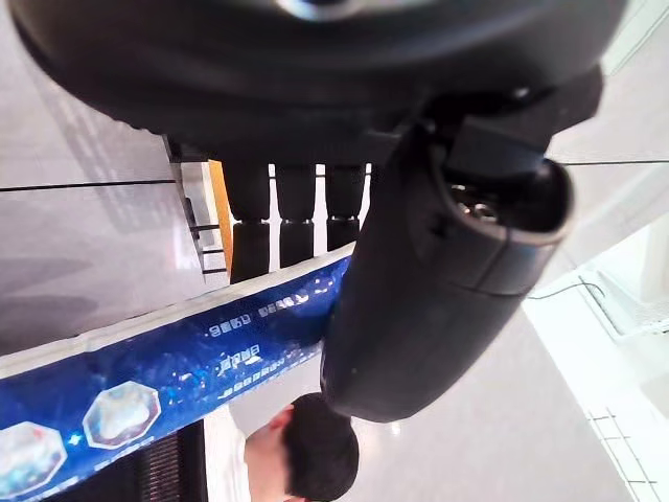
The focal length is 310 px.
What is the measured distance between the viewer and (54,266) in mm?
405

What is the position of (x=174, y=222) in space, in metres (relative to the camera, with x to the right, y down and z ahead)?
(-0.205, -0.049, 0.406)

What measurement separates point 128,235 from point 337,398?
40.7cm

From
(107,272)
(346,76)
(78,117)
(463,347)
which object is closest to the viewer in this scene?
(346,76)

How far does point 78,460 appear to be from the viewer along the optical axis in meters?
0.067

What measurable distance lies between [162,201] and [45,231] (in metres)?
0.130

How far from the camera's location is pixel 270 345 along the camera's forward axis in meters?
0.097

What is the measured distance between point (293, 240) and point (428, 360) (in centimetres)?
8.6

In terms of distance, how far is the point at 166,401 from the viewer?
79 mm

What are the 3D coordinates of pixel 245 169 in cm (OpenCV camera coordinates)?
(-3.4, -3.5, 12.2)

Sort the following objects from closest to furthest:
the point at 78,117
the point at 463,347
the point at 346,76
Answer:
the point at 346,76 < the point at 463,347 < the point at 78,117

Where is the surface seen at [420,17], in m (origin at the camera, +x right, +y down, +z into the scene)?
(0.010, -0.029, 0.038)

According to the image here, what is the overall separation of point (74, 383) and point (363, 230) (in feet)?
0.233

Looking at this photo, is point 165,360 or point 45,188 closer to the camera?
point 165,360

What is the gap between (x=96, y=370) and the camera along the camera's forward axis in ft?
0.235

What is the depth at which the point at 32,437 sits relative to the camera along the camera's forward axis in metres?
0.062

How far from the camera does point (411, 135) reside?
0.056 meters

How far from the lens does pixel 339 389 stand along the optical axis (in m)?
0.095

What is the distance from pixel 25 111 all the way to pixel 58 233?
15.7 cm

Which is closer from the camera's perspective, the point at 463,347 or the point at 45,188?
the point at 463,347

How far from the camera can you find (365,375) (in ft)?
0.275

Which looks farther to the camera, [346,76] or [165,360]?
[165,360]

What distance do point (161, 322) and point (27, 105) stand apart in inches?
11.58
